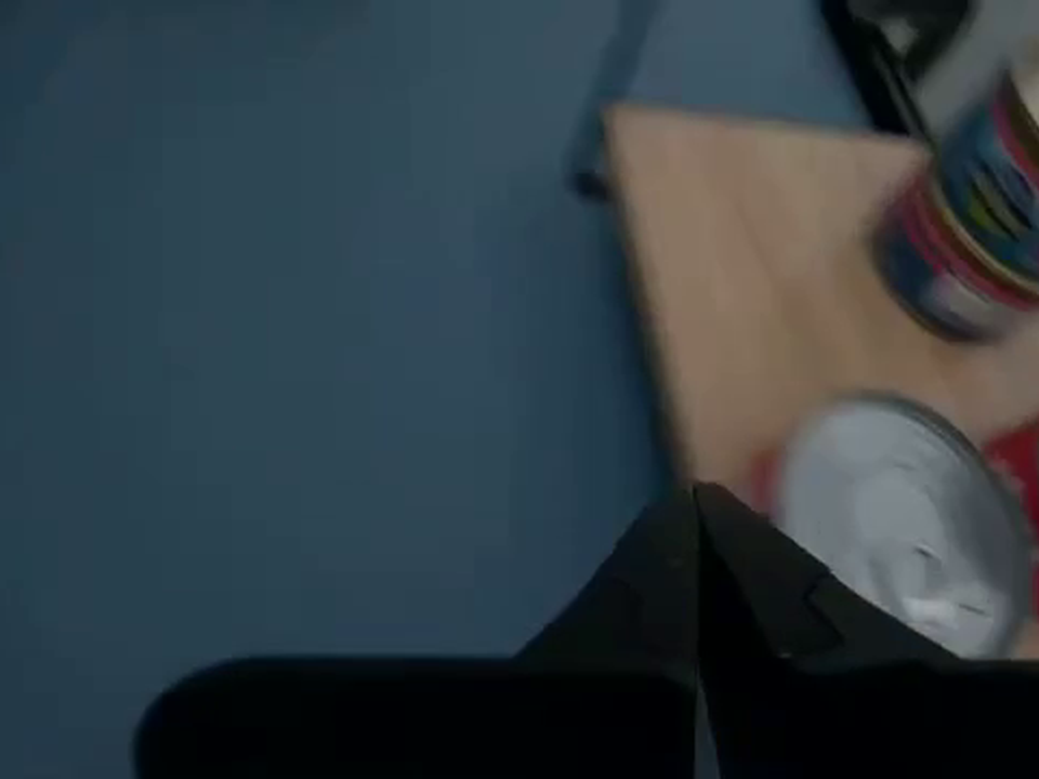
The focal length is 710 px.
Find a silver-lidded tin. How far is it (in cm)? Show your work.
Pixel: (895, 500)
Endpoints: (797, 437), (1030, 592)
Span in the image = sqrt((1030 - 797)**2 + (592 - 437)**2) = 280 px
True span ~ 8.3 cm
Depth = focal length * true span / span in the image = 710 * 8.3 / 280 = 21.0 cm
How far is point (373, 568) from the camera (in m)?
0.221
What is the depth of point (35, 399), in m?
0.210
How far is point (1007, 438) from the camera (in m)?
0.255
